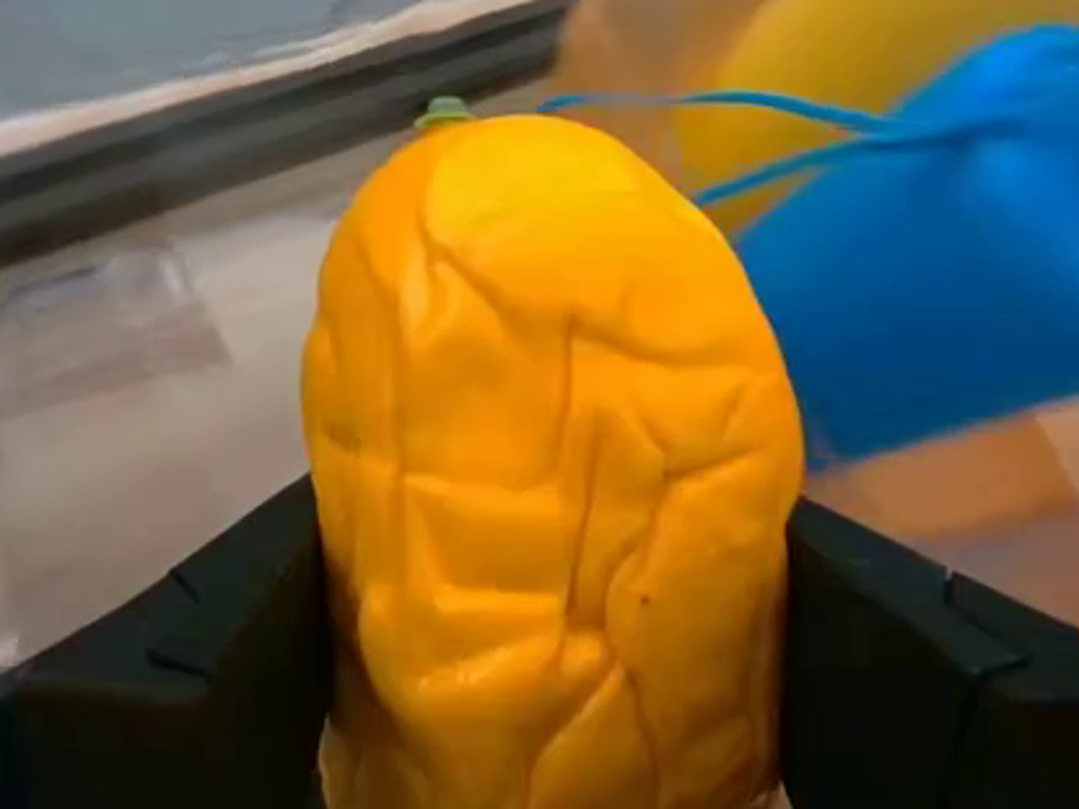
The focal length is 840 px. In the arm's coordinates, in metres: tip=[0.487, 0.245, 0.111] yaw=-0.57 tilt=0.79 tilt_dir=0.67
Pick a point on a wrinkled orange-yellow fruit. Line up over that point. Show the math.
Wrinkled orange-yellow fruit: at (545, 449)
Where the gripper would land: (538, 498)
Error right in the image ≈ -0.012 m
Error up in the image ≈ -0.003 m
Image right, in the arm's axes = (cos(yaw), sin(yaw)) = (cos(-0.57), sin(-0.57)) = (0.842, -0.540)
Image up, in the arm's axes = (-sin(yaw), cos(yaw)) = (0.540, 0.842)
Move = error right × image right + error up × image up = -0.012 × (0.842, -0.540) + (-0.003) × (0.540, 0.842) = (-0.012, 0.004) m
New position = tip + move = (0.487, 0.245) + (-0.012, 0.004) = (0.475, 0.249) m
Distance to move = √((-0.012)² + 0.004²) = 0.013 m
Lined up to begin with (within 0.02 m)? 0.013 < 0.02, so yes
